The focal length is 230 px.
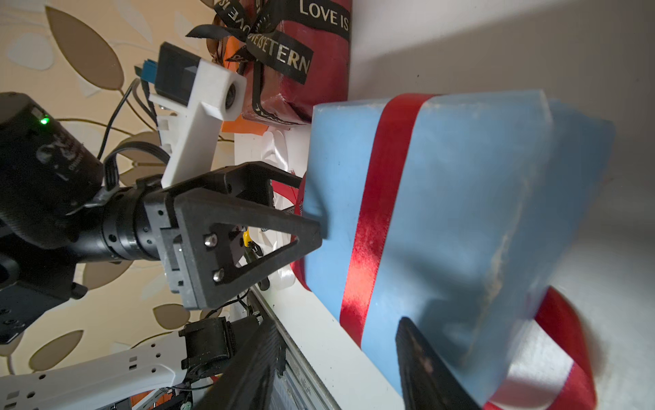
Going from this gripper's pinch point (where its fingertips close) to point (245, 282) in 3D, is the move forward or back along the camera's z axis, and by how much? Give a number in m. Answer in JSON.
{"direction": "forward", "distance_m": 0.058}

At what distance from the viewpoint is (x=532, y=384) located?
133 mm

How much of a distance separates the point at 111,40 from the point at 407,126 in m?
0.76

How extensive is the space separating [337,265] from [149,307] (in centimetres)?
79.1

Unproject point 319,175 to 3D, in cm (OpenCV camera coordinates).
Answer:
(-0.9, -1.6, 15.8)

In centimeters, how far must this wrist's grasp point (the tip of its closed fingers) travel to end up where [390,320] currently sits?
3.7

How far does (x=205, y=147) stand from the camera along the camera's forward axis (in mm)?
162

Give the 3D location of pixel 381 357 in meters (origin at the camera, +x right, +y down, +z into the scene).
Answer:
(0.026, 0.078, 0.122)

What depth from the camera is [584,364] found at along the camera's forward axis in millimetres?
115

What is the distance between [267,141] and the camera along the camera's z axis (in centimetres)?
40.9

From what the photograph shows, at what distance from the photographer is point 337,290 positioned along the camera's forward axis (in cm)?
15.1

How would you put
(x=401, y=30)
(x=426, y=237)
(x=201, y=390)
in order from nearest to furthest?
1. (x=426, y=237)
2. (x=401, y=30)
3. (x=201, y=390)

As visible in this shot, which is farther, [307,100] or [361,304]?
[307,100]

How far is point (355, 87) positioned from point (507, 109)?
0.17 m

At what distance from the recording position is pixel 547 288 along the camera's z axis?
123 millimetres

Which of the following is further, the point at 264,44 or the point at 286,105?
the point at 286,105

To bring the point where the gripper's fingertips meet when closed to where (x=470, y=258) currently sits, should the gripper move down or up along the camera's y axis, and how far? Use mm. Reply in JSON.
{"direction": "up", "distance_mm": 30}

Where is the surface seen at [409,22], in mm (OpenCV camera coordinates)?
(59, -128, 176)

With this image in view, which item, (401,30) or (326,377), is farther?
(326,377)

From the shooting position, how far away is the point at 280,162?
0.37 meters

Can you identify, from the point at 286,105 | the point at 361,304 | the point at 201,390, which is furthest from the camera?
the point at 201,390

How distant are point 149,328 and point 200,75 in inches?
32.45

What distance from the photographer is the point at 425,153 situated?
98mm

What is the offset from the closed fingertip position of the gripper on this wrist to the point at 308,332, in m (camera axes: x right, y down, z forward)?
(-0.037, 0.133, 0.247)

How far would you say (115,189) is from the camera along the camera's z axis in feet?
0.62

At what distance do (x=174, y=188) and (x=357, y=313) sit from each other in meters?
0.14

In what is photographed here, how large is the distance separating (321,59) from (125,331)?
853mm
